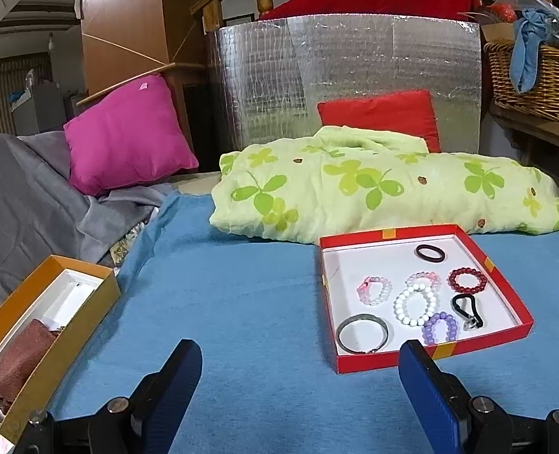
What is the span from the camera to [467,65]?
0.824 meters

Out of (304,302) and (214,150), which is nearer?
(304,302)

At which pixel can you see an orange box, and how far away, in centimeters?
(78,329), 38.9 centimeters

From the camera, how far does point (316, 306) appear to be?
16.12 inches

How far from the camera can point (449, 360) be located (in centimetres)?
28.1

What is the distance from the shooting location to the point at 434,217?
1.673 ft

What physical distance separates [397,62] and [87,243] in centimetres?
111.2

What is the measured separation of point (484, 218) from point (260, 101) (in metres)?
0.878

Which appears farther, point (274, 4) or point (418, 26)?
point (274, 4)

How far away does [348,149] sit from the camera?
28.90 inches

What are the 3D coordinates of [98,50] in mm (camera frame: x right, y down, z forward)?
(-671, -674, 830)

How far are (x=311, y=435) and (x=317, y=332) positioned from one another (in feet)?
0.464

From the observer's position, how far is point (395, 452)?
0.207 metres

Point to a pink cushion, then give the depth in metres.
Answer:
(126, 133), 0.757 metres

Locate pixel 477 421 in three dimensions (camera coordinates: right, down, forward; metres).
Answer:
(0.053, 0.051, 0.055)

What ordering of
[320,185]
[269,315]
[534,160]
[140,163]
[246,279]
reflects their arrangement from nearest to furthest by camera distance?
[269,315] → [246,279] → [320,185] → [140,163] → [534,160]

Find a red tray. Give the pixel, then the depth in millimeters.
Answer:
[398,329], 338 millimeters

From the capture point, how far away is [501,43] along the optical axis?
58.7 centimetres

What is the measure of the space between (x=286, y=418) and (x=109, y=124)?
875 mm

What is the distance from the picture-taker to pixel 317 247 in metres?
0.549
